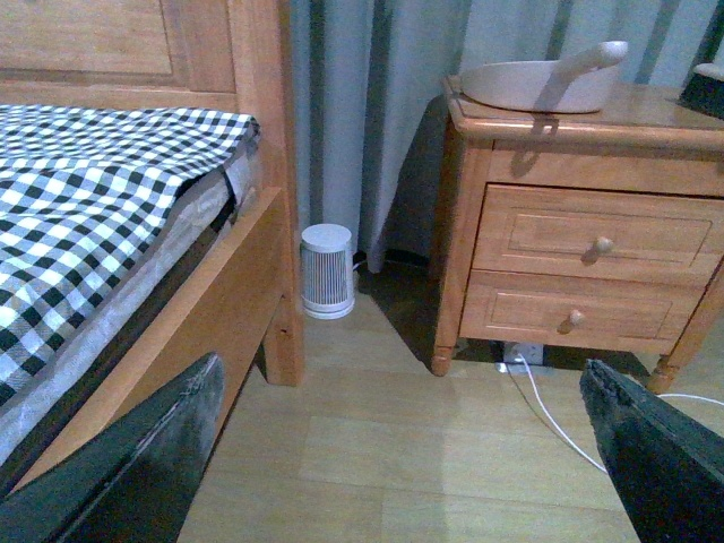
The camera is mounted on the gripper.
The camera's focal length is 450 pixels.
### quick q: the spot at pixel <39, 346> farther from cam than the bed at <102, 215>?
nope

### quick q: the spot at pixel <709, 167> farther from cam than the black-and-white checked cover at <79, 181>?
yep

### quick q: the spot at pixel <227, 308> farther from cam than the spot at pixel <522, 240>?
nope

### quick q: the nightstand at <577, 238> farther from cam than the spot at pixel <388, 317>?
nope

